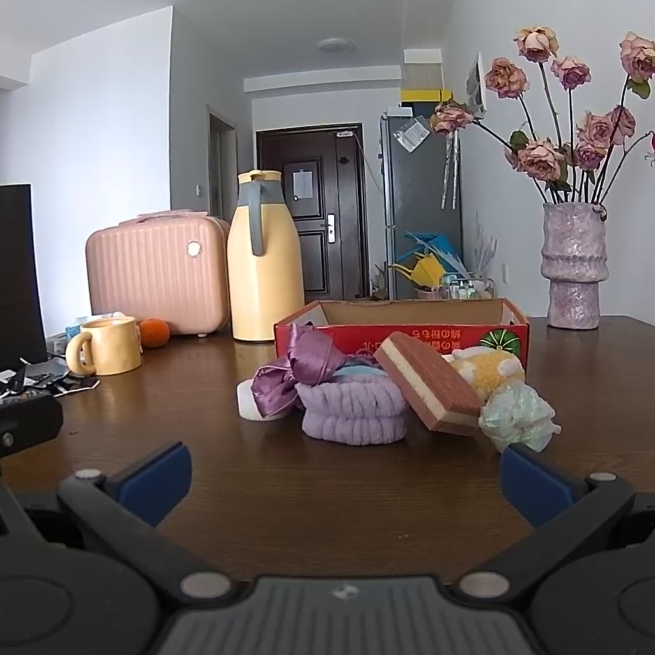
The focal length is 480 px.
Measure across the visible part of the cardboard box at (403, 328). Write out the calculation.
Physical size ≈ 33.8 cm
Edges: (279, 322), (528, 334)
Size in the image = √((528 − 279)² + (334 − 322)²) = 249 px
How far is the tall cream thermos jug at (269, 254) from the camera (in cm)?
88.8
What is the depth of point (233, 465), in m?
0.39
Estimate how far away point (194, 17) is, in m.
2.88
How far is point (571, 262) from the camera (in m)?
0.81
